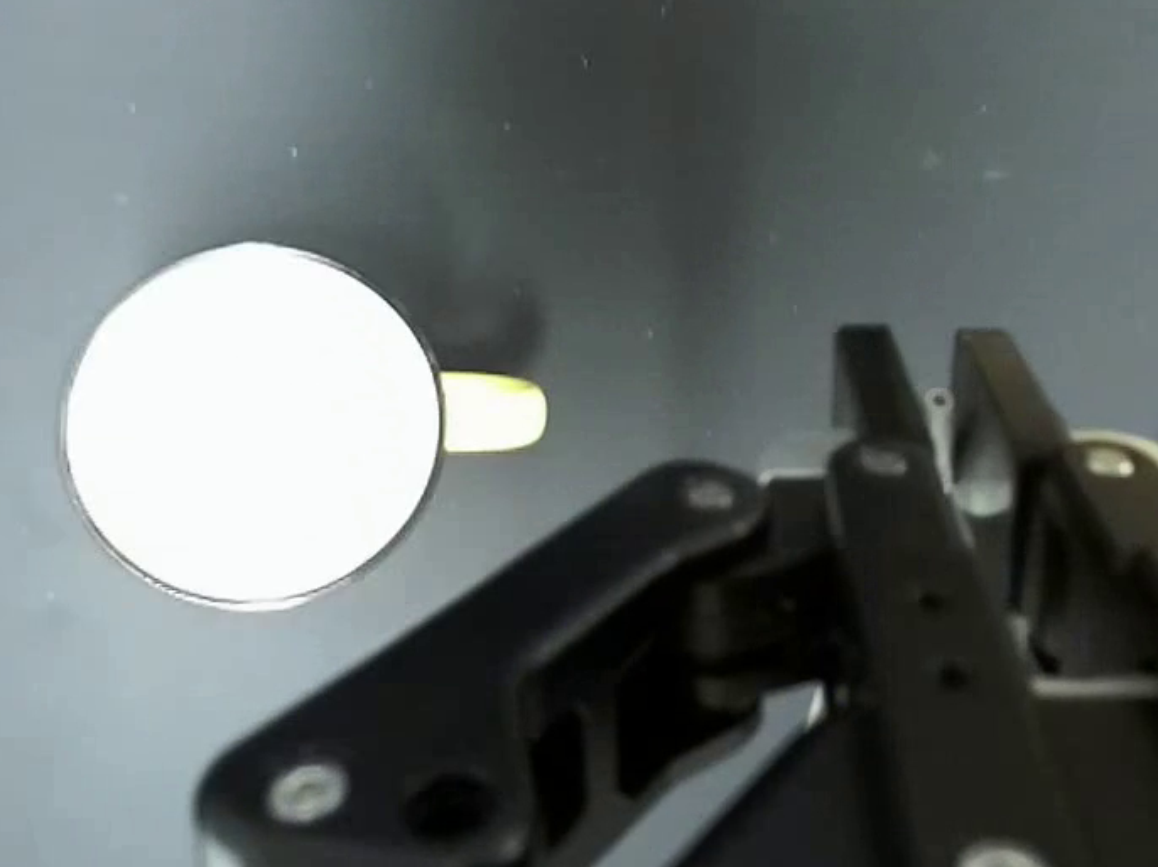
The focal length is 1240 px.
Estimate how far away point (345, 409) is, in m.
0.33
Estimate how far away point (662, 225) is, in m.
0.44
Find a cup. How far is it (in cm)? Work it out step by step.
Position in the image: (270, 414)
Endpoints: (100, 540), (402, 313)
Span in pixels = √((402 − 100)² + (540 − 313)²) = 378 px
True span ≈ 9.3 cm
Distance = focal length × true span / span in pixels = 1240 × 9.3 / 378 = 30.5 cm
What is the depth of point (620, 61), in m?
0.44
